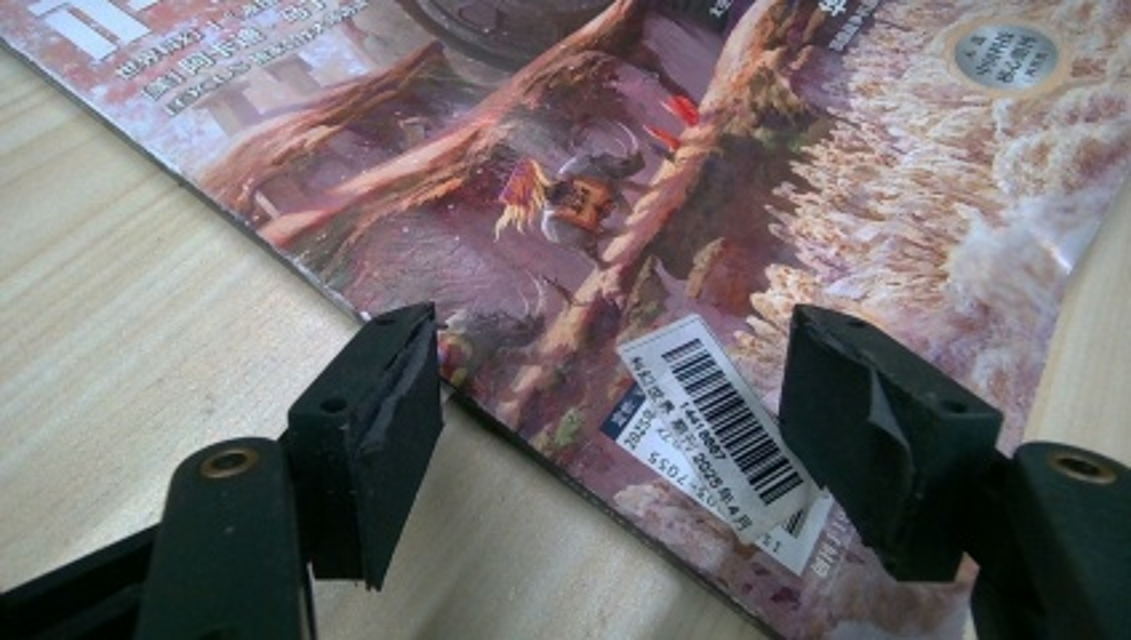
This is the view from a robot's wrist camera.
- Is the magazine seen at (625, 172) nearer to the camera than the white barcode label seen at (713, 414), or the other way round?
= white barcode label
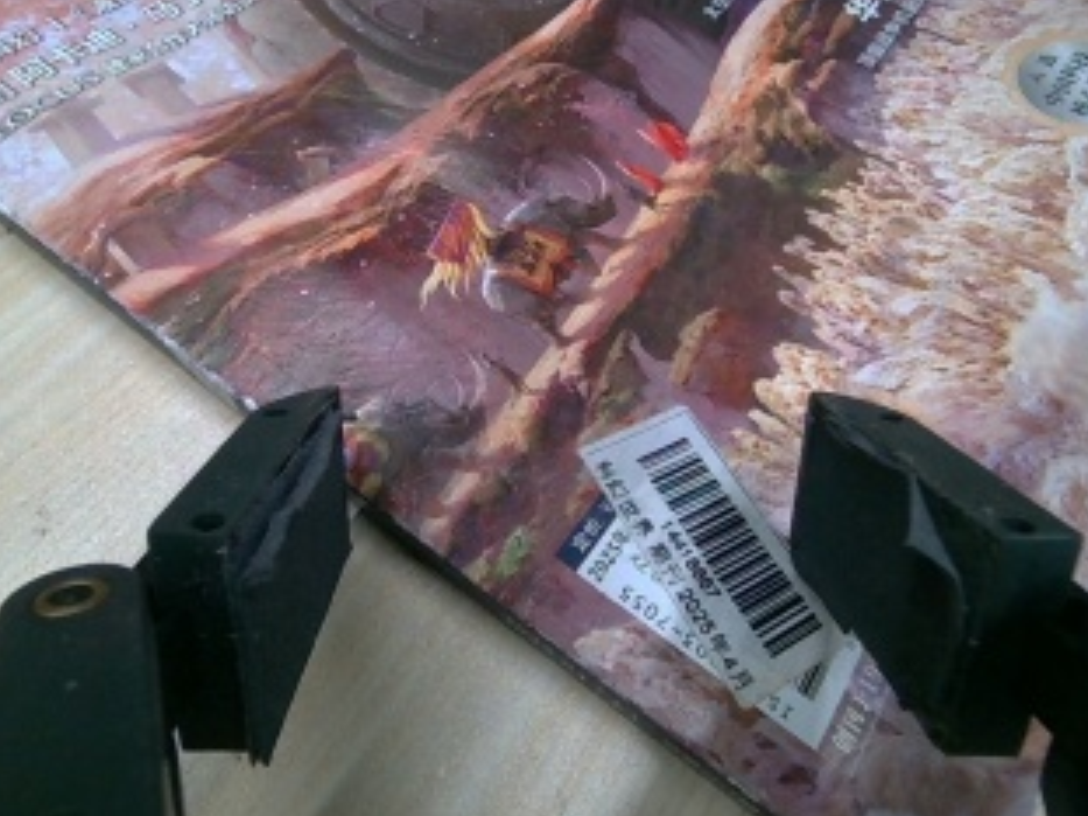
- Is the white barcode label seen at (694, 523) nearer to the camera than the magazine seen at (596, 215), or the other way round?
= white barcode label
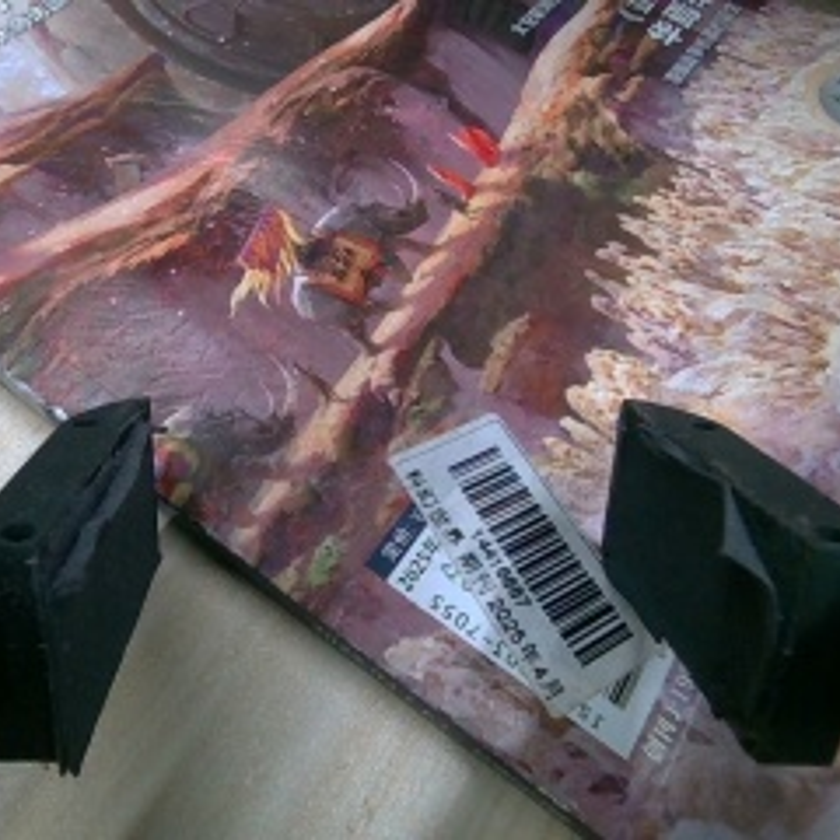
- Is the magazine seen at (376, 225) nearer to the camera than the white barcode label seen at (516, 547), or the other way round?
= white barcode label
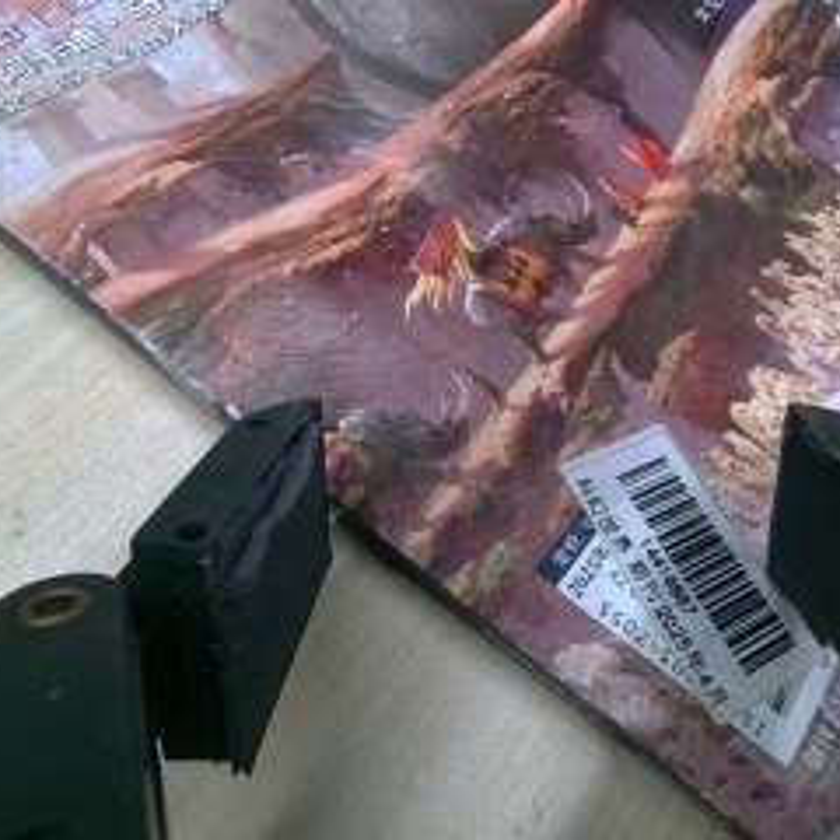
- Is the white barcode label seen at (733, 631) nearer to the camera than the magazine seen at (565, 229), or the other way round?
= white barcode label
